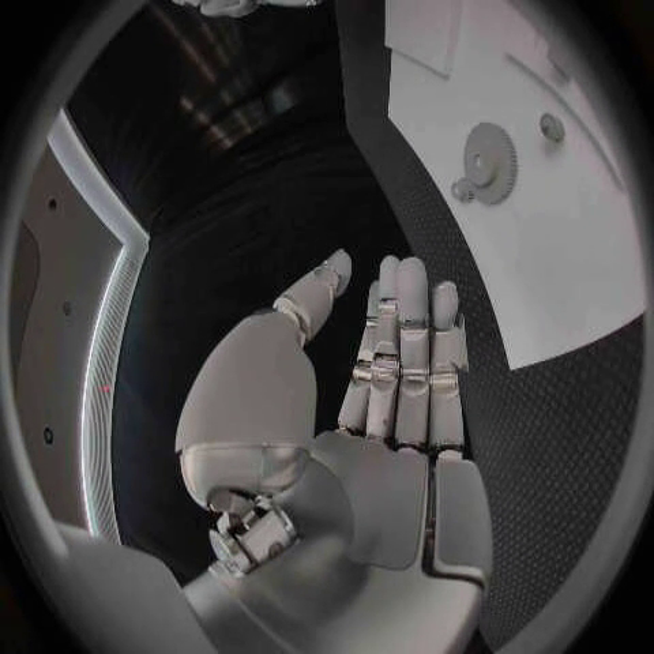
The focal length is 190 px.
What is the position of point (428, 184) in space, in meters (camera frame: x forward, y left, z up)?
(0.222, -0.146, 0.170)

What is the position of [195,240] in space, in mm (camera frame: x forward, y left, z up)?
(1123, 1017, 524)

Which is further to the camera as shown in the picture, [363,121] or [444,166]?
[363,121]

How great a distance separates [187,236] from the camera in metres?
1.151

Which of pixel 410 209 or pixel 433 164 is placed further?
pixel 410 209

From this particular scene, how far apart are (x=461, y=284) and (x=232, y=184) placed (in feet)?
5.533

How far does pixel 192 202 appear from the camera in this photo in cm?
125.5

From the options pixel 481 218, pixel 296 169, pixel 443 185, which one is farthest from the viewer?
pixel 296 169

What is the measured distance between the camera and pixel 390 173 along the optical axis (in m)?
0.336

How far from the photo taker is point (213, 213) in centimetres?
117.1

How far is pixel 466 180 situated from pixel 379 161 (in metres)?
0.312

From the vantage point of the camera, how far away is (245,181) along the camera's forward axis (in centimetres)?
121.8

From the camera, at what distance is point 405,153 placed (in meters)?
0.253

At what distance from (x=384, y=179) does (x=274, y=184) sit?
1092 millimetres

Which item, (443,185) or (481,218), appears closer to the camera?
(481,218)

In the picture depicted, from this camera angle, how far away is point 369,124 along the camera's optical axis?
0.345 m

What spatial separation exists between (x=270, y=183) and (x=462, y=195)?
1.387 m

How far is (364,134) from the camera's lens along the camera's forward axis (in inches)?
15.72

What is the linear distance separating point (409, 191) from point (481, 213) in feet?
0.583

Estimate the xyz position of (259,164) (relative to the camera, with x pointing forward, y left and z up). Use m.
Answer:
(1.269, 0.597, 1.101)

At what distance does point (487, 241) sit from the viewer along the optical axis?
144 millimetres

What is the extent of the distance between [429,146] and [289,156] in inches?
58.53

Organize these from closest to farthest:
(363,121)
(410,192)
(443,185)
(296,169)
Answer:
(443,185), (410,192), (363,121), (296,169)
